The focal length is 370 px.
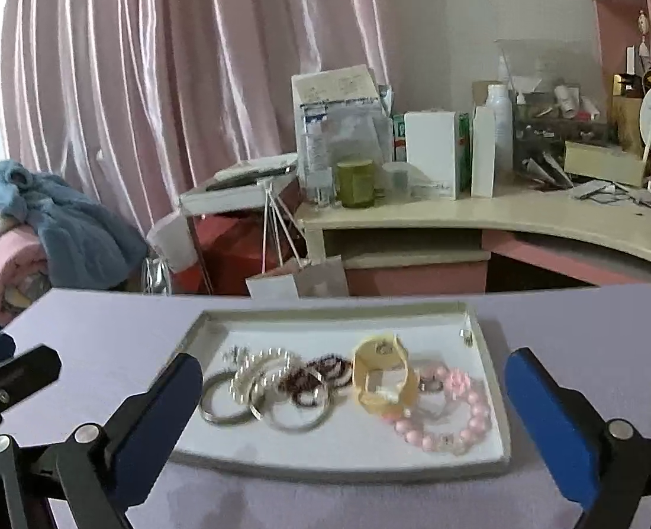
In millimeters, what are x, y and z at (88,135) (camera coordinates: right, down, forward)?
(-893, -464, 1088)

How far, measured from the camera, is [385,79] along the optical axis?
87.5 centimetres

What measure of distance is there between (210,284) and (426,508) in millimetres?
716

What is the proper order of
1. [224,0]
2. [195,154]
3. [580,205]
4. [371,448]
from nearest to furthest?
[371,448] < [580,205] < [224,0] < [195,154]

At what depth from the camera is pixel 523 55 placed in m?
0.807

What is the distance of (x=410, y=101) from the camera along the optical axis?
969 mm

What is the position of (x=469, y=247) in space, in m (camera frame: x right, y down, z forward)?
(0.305, -0.036, 0.737)

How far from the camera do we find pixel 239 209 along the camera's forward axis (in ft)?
2.327

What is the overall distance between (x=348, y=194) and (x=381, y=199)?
83 millimetres

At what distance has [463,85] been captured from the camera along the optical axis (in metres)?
0.922

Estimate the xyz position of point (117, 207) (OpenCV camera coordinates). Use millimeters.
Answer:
(-790, -204, 1209)

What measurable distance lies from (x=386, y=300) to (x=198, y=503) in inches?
11.88

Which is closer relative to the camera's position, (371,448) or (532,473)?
(532,473)

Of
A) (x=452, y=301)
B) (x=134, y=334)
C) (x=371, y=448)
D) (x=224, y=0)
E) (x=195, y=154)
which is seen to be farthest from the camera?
(x=195, y=154)

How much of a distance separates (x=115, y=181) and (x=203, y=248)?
659 millimetres

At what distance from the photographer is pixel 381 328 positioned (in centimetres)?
37.4

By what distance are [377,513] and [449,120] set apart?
693 mm

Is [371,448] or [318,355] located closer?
[371,448]

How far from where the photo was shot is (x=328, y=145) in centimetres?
74.1

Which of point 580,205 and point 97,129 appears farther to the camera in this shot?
point 97,129

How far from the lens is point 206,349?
38.2 centimetres

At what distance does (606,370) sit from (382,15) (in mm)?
929

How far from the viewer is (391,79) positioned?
34.26 inches
